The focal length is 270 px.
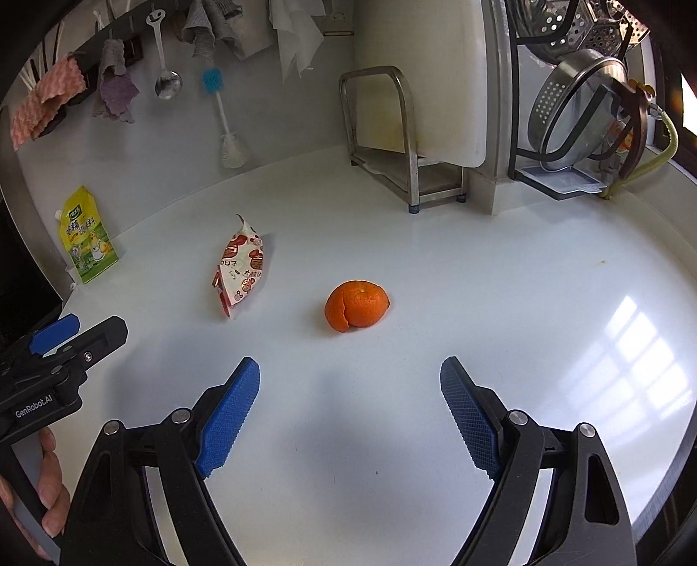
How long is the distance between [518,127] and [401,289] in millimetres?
224

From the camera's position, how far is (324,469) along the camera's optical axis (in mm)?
126

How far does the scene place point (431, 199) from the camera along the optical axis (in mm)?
284

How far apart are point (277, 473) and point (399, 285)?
6.46 inches

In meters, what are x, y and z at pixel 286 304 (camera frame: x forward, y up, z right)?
(0.219, -0.006, -0.053)

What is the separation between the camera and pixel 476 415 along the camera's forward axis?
7.6cm

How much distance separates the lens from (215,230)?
34.9cm

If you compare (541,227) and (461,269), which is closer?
(461,269)

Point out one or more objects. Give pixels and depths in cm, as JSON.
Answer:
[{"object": "wrapper", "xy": [241, 268], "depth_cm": 24.3}, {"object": "orange peel", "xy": [356, 305], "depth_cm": 17.8}]

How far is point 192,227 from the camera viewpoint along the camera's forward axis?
0.380 meters

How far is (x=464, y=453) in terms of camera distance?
120 mm

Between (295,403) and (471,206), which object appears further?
(471,206)

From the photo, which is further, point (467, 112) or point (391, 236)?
point (391, 236)

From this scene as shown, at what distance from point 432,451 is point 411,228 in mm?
216

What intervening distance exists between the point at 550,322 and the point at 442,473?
0.455 feet

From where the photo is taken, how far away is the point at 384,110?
262 mm

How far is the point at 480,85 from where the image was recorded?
0.452 ft

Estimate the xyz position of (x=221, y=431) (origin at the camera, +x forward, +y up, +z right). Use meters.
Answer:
(0.073, -0.044, -0.042)
